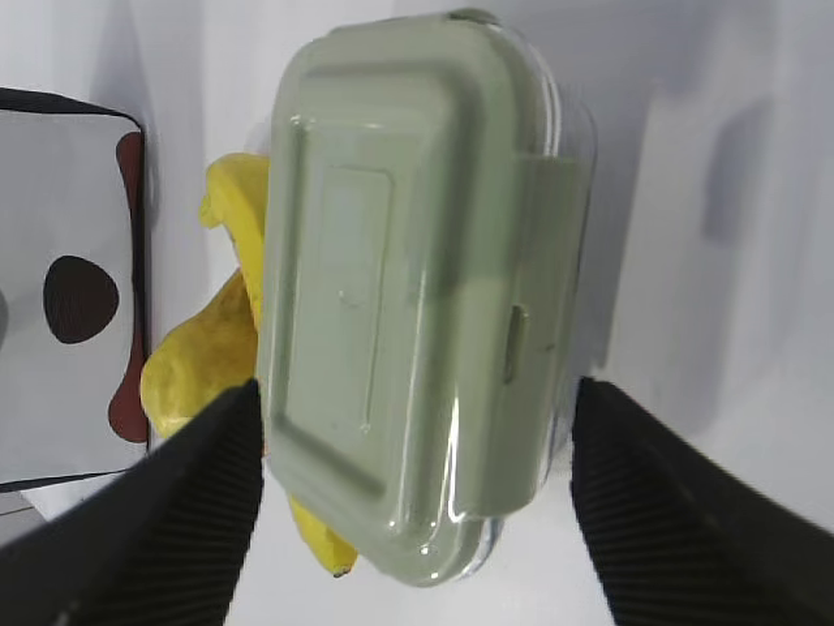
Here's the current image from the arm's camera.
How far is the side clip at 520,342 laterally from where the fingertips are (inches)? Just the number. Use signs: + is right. +1.0
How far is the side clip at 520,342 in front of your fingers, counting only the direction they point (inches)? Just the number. 1.0
